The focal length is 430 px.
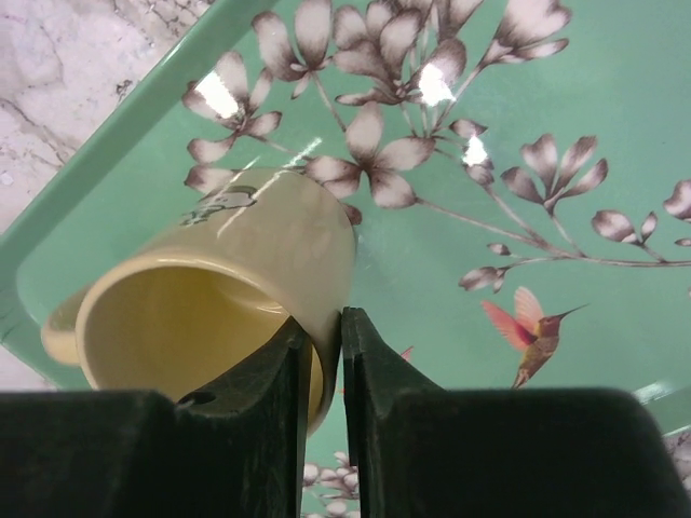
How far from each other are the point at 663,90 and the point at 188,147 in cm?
20.5

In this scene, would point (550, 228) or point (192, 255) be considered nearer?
point (192, 255)

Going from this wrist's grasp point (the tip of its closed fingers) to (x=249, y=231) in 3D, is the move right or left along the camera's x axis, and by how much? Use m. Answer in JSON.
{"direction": "left", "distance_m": 0.023}

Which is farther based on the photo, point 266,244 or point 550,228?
point 550,228

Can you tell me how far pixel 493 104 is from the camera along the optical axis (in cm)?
17.8

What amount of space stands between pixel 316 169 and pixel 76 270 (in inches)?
5.86

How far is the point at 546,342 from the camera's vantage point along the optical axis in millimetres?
230

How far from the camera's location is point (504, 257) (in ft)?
0.684

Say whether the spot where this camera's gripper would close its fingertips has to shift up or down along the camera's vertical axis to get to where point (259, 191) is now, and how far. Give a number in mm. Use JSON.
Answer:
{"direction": "up", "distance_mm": 45}

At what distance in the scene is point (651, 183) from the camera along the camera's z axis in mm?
188

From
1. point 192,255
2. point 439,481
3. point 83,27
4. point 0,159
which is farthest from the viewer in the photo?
point 0,159

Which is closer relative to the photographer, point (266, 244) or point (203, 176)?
point (266, 244)

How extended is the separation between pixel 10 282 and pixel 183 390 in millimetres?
152

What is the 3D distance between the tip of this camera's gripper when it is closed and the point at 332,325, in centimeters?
1.8

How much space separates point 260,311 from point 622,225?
0.176m

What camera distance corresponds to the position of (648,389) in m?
0.240

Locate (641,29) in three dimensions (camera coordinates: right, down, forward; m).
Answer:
(0.114, -0.089, 0.162)

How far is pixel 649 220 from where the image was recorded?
0.195 meters

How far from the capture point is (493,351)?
0.770 feet

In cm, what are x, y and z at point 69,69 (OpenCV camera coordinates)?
(-12.5, -8.6, 18.8)

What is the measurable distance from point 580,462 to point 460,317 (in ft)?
0.657

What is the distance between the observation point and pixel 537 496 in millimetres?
30

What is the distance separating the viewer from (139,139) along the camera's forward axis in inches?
7.72

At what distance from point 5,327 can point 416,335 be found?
0.233 metres

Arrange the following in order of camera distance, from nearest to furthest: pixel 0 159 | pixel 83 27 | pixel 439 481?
pixel 439 481
pixel 83 27
pixel 0 159

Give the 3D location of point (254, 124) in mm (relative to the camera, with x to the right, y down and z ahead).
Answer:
(-42, -61, 189)

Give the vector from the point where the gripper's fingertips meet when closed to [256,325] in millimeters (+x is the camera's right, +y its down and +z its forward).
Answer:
(-36, 12, 52)
